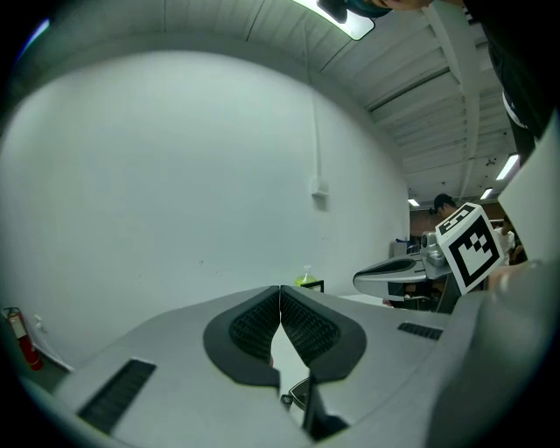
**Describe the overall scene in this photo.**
A wide fisheye view looks past a gripper with dark, textured fingertips toward a large, plain white wall. On the right are another piece of robotic equipment and a person wearing a dark cap, under a high ceiling with bright lights. A red fire extinguisher is near the wall at the lower left.

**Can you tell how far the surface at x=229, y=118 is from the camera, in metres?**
0.507

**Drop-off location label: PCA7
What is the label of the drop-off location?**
The drop-off location is labelled PCA7.

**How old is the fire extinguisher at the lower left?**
The photo doesn't show how old the fire extinguisher is.

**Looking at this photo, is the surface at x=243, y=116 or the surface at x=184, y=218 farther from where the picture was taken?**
surface at x=243, y=116

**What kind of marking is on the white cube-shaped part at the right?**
Black-and-white square fiducial markers

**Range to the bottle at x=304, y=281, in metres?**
0.508

